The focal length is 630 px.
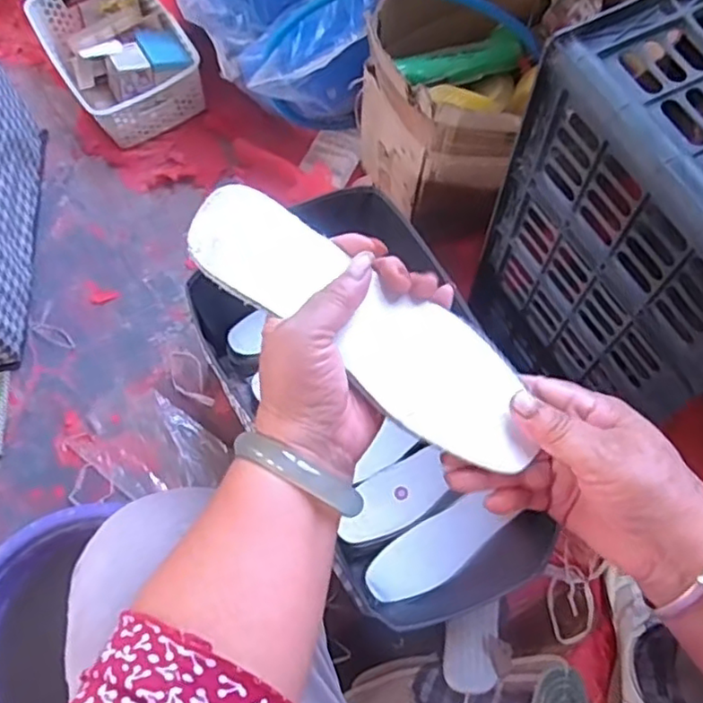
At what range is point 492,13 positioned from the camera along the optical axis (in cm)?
83.3

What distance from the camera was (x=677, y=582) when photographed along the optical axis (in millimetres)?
301

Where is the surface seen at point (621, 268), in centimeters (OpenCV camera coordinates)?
(23.4, -7.1, 54.3)

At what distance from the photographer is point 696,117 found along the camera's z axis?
0.468 metres

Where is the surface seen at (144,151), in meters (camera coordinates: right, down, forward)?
(-0.338, -0.327, 1.068)

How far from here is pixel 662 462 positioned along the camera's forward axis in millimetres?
302

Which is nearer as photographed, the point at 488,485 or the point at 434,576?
the point at 488,485

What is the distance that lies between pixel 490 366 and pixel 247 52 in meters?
0.792

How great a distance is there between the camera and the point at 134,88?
1.034 metres

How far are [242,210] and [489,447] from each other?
183 millimetres

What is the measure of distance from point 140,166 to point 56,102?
21.6 centimetres

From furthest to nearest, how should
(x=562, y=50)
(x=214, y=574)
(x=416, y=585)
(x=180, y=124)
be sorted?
(x=180, y=124), (x=416, y=585), (x=562, y=50), (x=214, y=574)

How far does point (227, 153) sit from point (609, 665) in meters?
0.937

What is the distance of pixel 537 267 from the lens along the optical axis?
0.674m

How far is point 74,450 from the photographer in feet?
2.791

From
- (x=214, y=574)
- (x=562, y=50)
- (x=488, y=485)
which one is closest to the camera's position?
(x=214, y=574)

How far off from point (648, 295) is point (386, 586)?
0.419m

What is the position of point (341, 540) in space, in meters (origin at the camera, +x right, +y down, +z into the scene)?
(-0.011, 0.219, 0.720)

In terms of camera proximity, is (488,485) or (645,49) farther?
(645,49)

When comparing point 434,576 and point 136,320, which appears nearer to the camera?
point 434,576

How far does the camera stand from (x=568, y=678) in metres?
0.661

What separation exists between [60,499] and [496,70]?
81.8cm

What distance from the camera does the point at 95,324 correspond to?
0.929 meters
